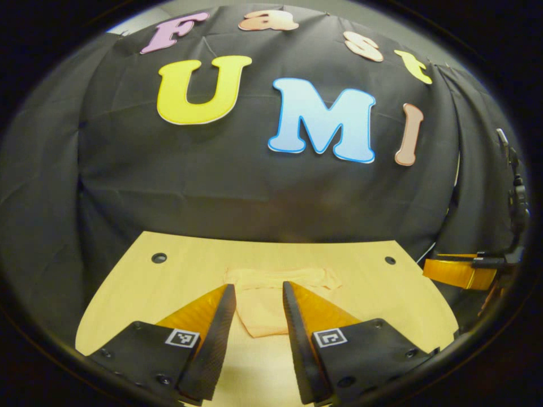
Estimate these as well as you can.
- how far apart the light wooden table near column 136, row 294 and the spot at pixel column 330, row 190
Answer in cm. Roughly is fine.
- 79 cm.
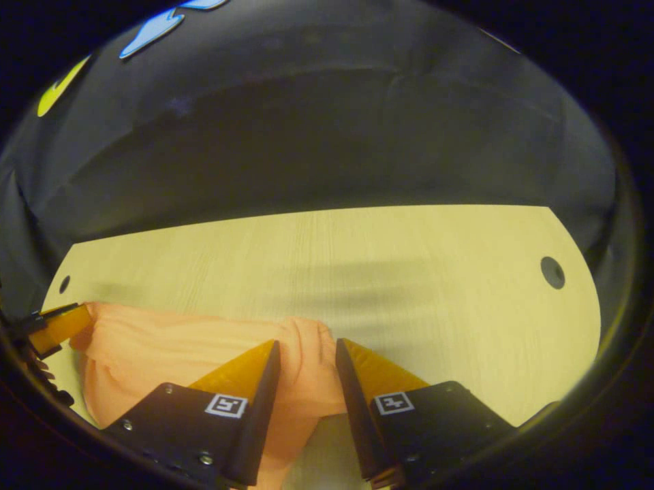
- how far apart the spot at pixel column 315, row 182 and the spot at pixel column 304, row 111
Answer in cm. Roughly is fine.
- 11 cm.
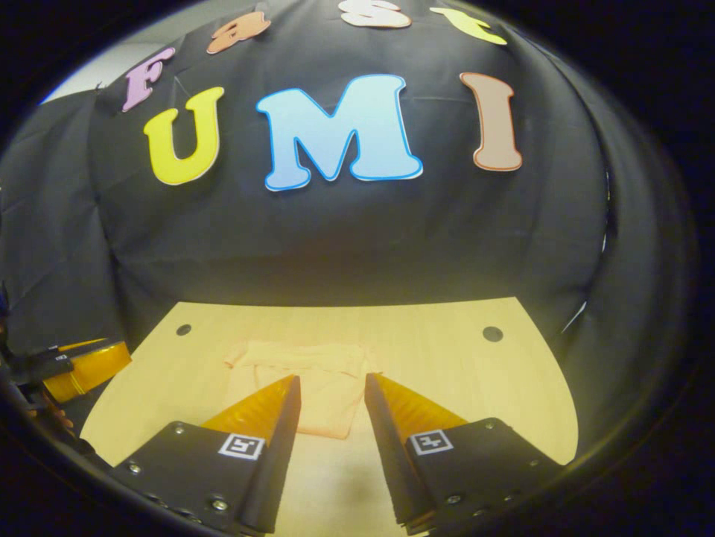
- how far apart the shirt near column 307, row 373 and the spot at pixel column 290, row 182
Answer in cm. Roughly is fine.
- 49 cm.
